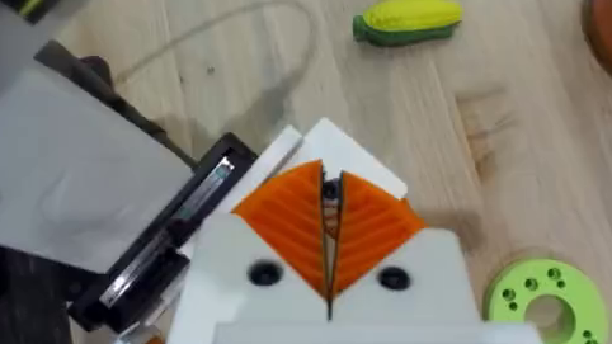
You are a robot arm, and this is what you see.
- Which is farther out, point (112, 165) or point (254, 277)?
- Point (112, 165)
- How far does the camera sit from point (531, 154)?
- About 386 mm
- Distance of point (531, 154) relative to point (596, 36)?
- About 111 mm
- Give me the range from the camera to point (521, 234).
- About 381 mm
- Report the depth value at point (596, 36).
- About 374 mm
- Please estimate how far point (112, 165) lies from point (521, 234).
- About 329 mm
- Depth estimate for point (216, 31), please.
- About 411 mm
